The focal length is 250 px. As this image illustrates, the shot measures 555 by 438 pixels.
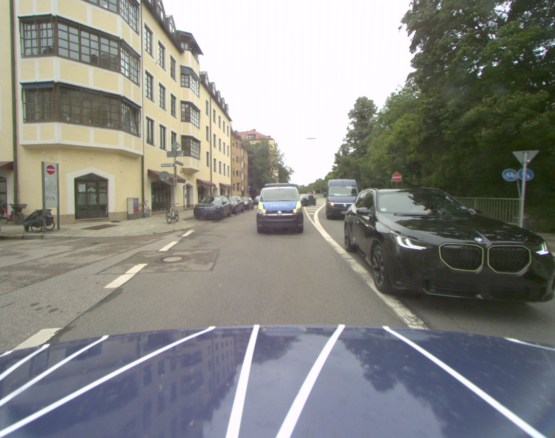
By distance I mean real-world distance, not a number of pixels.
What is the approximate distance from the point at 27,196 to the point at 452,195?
29.9m

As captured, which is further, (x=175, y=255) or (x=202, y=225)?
(x=202, y=225)

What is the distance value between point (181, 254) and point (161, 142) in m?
14.5

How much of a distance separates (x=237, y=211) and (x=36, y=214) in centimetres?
1383

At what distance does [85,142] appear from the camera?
1180cm

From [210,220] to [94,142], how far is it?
26.0 ft

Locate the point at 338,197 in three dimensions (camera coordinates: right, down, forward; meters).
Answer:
(3.63, -1.33, 15.78)

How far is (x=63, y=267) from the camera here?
5.78 meters

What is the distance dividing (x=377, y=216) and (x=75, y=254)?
27.7 feet

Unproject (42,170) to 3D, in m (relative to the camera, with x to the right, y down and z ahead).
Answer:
(-9.58, -1.97, 9.35)

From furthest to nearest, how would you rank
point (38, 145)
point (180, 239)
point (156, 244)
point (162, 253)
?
point (38, 145), point (180, 239), point (156, 244), point (162, 253)

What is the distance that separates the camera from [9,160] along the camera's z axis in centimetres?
1153

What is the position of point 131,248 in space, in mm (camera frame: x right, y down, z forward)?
(-4799, 965, 7943)

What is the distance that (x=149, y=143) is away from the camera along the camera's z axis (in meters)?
16.7

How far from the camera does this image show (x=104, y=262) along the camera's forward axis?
634cm

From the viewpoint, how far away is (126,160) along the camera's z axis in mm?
13949

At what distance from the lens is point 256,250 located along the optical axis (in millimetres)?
7964

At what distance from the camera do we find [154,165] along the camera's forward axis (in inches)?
677

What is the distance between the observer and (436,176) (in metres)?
20.9

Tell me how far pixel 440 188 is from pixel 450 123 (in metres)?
10.3

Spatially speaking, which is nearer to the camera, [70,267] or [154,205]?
[70,267]

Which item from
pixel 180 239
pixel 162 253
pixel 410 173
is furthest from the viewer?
pixel 410 173

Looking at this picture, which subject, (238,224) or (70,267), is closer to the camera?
(70,267)
